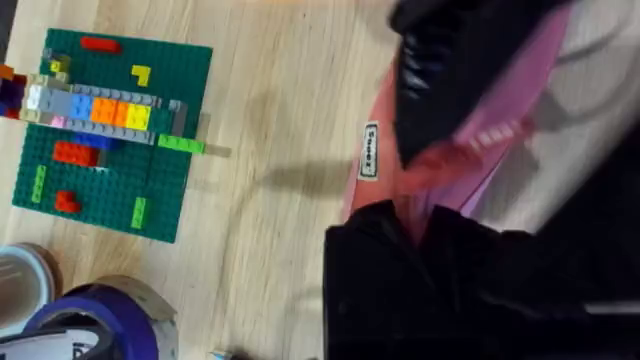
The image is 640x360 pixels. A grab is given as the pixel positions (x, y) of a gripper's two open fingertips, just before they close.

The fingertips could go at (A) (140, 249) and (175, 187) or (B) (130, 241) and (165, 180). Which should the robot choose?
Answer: B

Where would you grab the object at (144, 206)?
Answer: [[131, 208], [163, 216]]

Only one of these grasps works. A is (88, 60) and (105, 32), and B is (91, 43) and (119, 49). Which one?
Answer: A

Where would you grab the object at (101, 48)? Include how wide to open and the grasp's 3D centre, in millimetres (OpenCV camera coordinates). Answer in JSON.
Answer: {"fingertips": [[101, 66], [108, 30]], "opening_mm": 31, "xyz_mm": [-182, -116, 312]}

